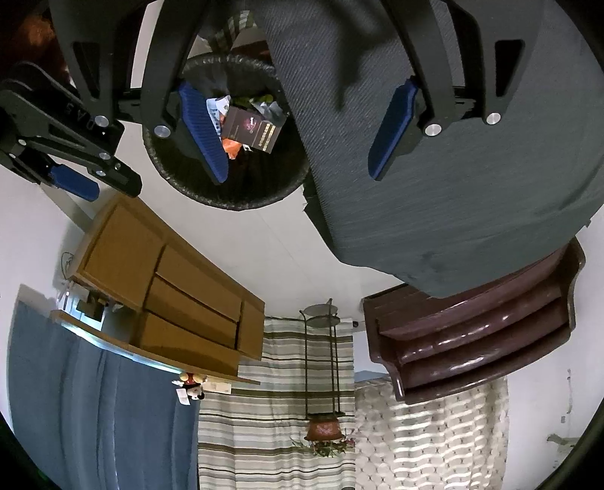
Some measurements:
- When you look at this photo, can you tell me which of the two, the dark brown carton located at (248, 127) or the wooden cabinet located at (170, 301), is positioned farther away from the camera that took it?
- the wooden cabinet
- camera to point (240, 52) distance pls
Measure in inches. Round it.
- 7 inches
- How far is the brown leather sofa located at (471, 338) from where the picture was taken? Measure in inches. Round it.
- 55 inches
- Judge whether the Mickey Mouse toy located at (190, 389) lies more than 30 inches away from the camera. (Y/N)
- Y
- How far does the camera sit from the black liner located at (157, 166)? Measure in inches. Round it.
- 11 inches
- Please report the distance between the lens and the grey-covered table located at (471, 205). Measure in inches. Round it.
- 8 inches
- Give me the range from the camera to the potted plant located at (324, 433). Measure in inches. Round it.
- 46 inches
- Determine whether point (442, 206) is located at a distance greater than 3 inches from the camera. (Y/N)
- Y
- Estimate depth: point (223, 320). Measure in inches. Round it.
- 49 inches
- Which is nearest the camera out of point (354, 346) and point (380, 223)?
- point (380, 223)
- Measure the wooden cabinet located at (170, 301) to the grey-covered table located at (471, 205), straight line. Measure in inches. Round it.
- 44 inches
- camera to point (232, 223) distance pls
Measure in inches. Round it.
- 43 inches
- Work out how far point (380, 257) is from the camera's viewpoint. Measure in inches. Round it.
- 12 inches
